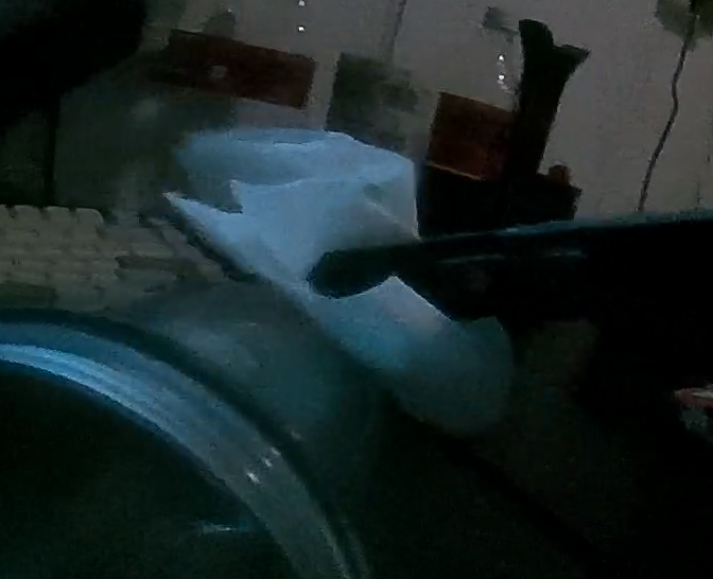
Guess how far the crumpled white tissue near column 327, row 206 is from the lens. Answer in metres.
0.191
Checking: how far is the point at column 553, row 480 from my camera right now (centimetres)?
32.0
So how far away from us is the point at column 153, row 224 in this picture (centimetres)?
44.7
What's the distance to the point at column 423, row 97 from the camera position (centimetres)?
61.6
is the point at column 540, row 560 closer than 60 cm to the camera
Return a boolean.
true
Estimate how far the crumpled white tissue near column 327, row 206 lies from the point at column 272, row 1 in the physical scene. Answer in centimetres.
47.7
